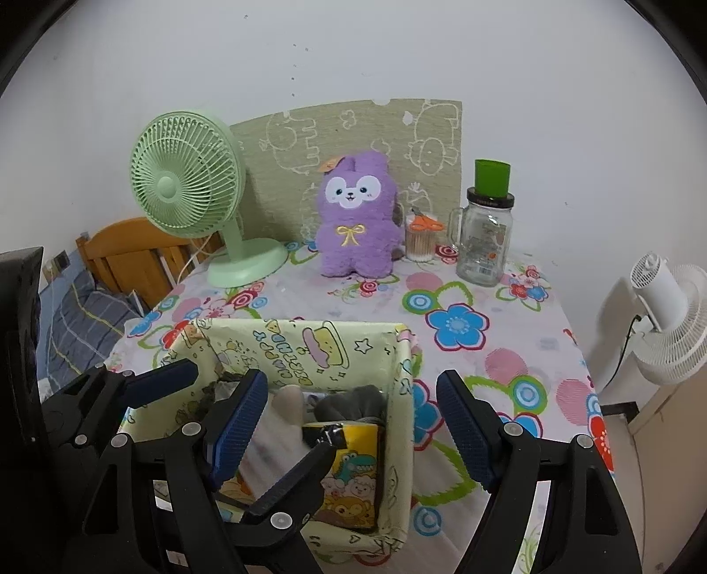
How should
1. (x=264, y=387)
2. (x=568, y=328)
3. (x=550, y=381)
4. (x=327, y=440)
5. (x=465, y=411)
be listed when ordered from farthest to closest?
(x=568, y=328) → (x=550, y=381) → (x=327, y=440) → (x=264, y=387) → (x=465, y=411)

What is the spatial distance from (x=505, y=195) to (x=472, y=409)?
1.097 ft

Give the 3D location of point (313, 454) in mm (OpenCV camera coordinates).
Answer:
(-15, 61, 96)

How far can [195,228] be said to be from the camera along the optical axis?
14.59 inches

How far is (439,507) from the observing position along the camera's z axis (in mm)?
161

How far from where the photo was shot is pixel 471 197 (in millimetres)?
332

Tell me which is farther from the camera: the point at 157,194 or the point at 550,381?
the point at 157,194

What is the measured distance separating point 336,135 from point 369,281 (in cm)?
28.1

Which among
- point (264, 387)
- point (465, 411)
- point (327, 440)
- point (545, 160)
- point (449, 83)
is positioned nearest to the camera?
point (465, 411)

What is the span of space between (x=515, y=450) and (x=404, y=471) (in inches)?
2.65

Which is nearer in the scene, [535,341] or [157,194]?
[535,341]

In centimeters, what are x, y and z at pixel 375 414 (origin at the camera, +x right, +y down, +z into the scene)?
(1.9, 8.6, 19.7)

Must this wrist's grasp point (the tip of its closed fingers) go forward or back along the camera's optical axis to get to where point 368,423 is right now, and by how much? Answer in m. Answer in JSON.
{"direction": "forward", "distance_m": 0.042}

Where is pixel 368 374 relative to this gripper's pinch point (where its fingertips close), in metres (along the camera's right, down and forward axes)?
(0.013, 0.023, 0.091)

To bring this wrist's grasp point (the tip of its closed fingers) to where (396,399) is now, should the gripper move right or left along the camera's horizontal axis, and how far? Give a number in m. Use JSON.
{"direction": "right", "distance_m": 0.026}

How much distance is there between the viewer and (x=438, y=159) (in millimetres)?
420

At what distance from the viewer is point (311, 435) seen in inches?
6.38

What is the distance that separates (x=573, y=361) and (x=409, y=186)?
39.8 cm

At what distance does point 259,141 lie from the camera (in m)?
0.464

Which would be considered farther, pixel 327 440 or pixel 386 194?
pixel 386 194

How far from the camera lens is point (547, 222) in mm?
424

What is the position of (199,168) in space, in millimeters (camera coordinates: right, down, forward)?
(-207, -182, 295)

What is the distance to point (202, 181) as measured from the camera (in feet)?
1.018

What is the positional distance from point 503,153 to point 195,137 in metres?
0.496

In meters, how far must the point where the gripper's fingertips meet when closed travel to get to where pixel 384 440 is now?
0.069

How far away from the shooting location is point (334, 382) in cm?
23.2

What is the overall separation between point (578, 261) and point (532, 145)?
27.8 centimetres
